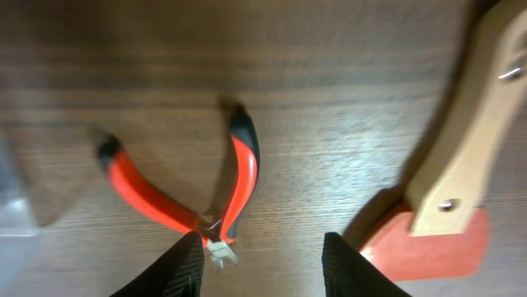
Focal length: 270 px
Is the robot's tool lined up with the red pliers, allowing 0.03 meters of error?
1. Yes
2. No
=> 2.
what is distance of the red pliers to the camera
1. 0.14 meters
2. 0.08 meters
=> 1.
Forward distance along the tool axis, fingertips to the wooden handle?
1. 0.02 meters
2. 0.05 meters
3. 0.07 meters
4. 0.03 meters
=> 2.
